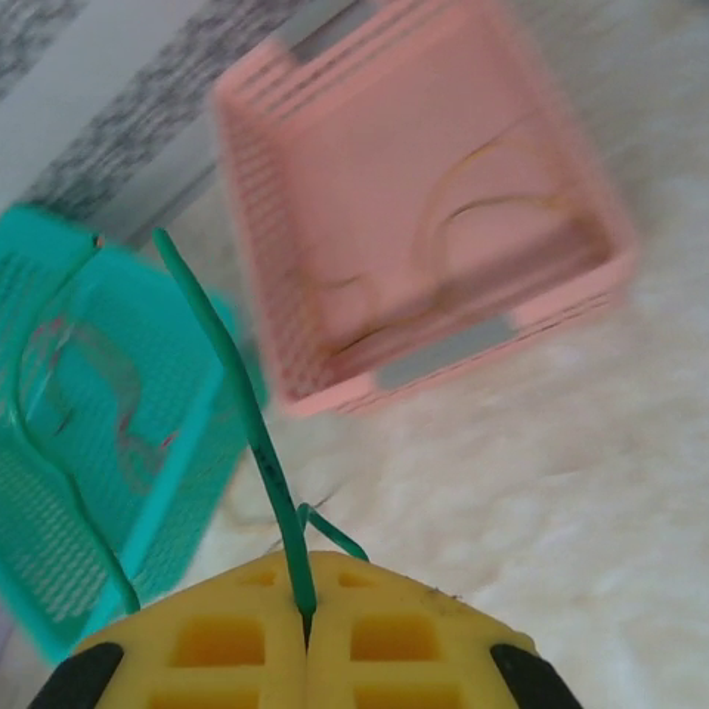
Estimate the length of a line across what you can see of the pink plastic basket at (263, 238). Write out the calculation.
Physical span: about 21.7 cm
Opposite edges: (238, 245), (571, 116)
Apparent span = sqrt((571 - 238)^2 + (245 - 116)^2) = 357 px
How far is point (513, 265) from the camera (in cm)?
38.0
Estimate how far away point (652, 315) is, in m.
0.331
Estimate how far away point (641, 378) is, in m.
0.326
